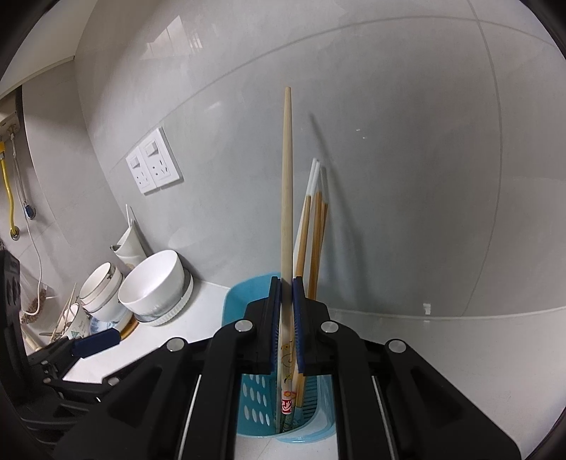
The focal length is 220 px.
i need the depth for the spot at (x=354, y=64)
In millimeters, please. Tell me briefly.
127 millimetres or so.
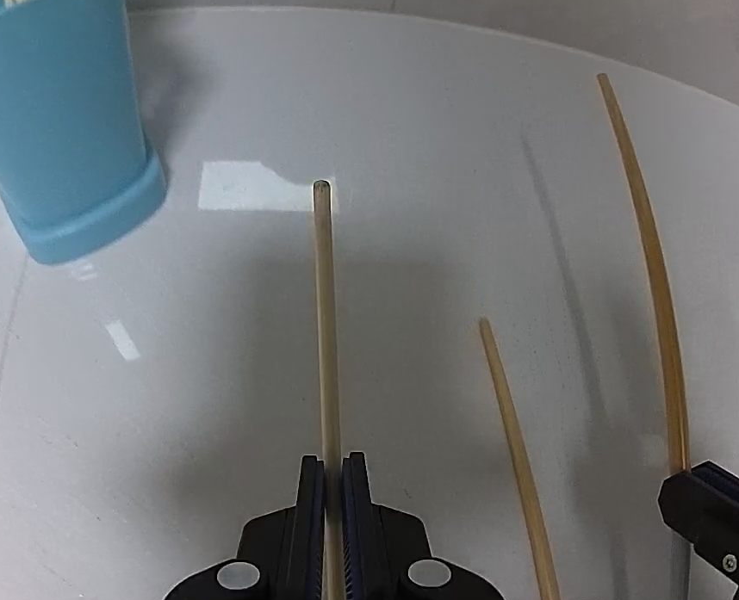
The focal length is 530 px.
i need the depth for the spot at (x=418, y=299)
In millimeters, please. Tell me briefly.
238 millimetres or so.
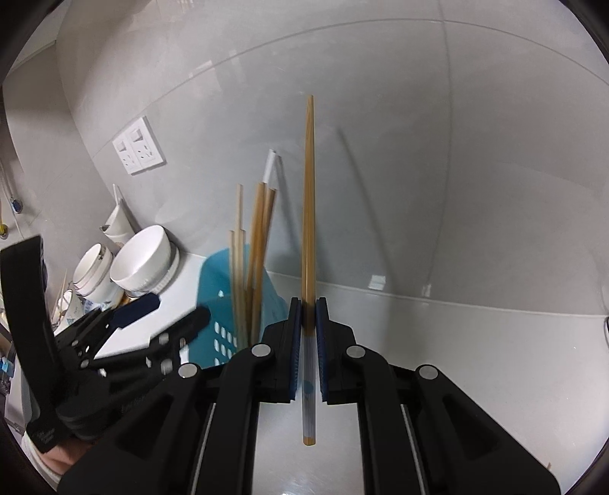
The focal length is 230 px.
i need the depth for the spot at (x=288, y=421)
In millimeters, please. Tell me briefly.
235 millimetres or so.
